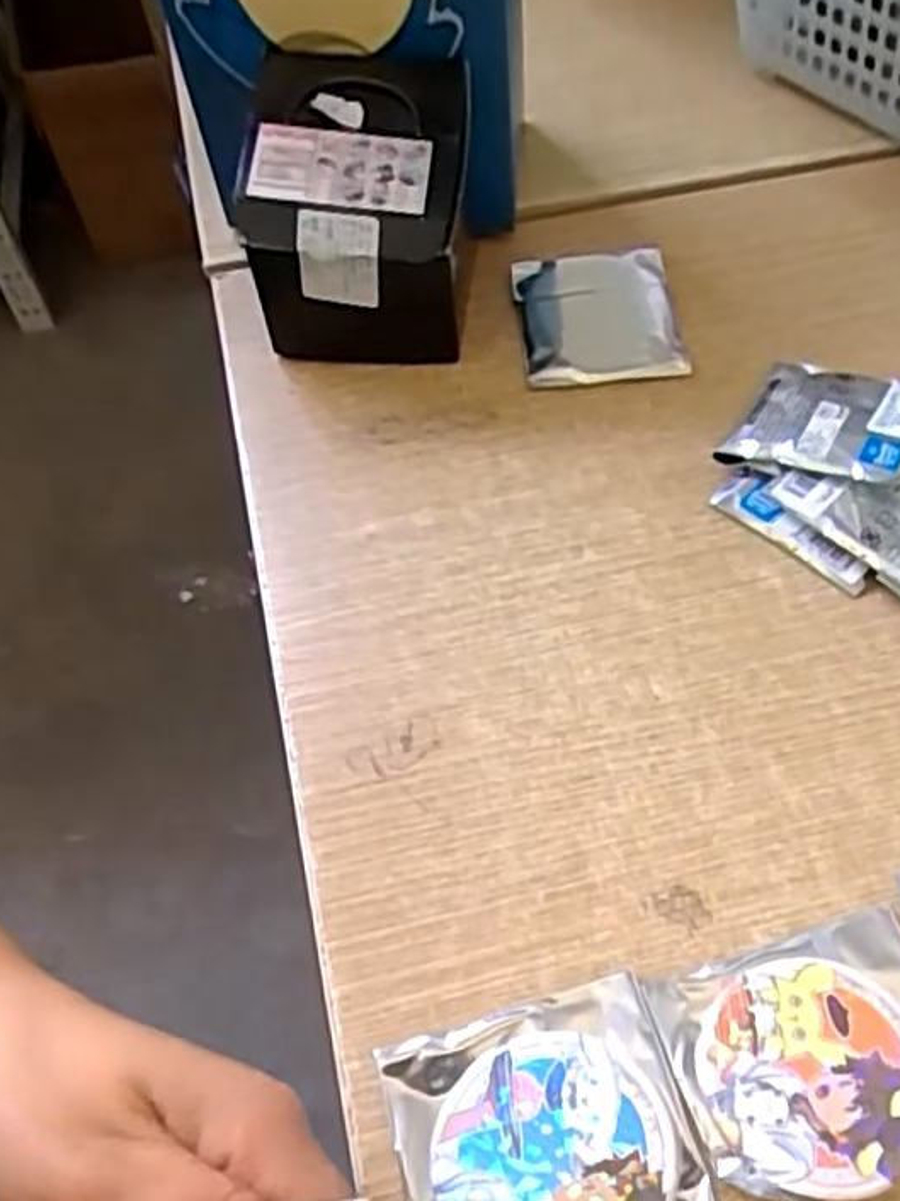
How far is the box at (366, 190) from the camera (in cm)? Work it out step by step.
Edges: (350, 57), (350, 364)
Actual size ≈ 12.6 cm
Size in pixels = 364 - 57 = 307 px
Focal length ≈ 990 px
Distance = focal length · actual size / size in pixels = 990 · 12.6 / 307 = 40.6 cm
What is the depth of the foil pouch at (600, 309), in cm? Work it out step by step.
Edges: (518, 327), (673, 310)
Actual size ≈ 6.8 cm
Size in pixels = √((673 - 518)² + (327 - 310)²) = 156 px
Distance = focal length · actual size / size in pixels = 990 · 6.8 / 156 = 43.2 cm
